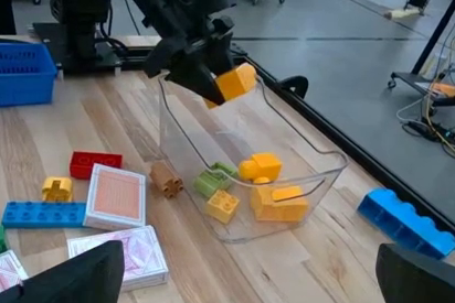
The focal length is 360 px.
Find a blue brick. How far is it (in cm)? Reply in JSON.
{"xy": [411, 230], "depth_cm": 48.3}
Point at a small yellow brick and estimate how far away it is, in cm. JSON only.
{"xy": [222, 204], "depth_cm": 41.0}
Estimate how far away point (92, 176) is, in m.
0.43
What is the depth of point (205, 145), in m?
0.58
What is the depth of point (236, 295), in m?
0.39
